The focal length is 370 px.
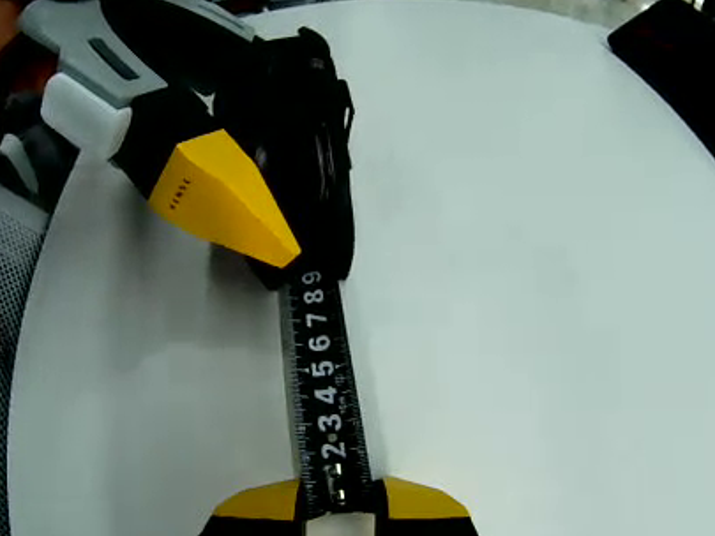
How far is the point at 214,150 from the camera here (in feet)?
0.364

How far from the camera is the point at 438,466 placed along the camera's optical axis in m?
0.119

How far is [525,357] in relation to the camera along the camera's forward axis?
0.138m

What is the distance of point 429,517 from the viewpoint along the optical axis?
0.075 m

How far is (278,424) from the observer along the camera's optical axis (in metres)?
0.130

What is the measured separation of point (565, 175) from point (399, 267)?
0.117 meters

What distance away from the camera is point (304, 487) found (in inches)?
3.88

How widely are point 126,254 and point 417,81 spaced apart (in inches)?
8.27

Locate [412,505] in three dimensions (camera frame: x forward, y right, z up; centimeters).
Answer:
(8.2, 1.5, -6.1)

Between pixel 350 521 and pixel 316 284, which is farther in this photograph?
pixel 316 284

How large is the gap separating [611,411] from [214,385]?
167mm

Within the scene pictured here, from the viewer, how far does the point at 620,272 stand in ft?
0.510

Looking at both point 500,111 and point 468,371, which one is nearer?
point 468,371

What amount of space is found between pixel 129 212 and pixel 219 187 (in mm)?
126

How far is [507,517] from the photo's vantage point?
10.7 cm

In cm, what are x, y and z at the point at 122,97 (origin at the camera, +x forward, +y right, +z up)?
(8.7, -6.9, 5.3)

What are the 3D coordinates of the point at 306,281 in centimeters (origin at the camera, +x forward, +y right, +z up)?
(14.3, -2.0, -0.5)

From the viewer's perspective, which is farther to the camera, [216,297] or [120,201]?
[120,201]

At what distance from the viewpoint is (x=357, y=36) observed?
0.273 metres

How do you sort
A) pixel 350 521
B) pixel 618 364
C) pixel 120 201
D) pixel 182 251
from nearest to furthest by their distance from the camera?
pixel 350 521 → pixel 618 364 → pixel 182 251 → pixel 120 201

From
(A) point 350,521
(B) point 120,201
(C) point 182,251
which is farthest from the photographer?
(B) point 120,201

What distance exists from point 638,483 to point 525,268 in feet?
0.368

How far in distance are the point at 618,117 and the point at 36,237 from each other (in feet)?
1.451
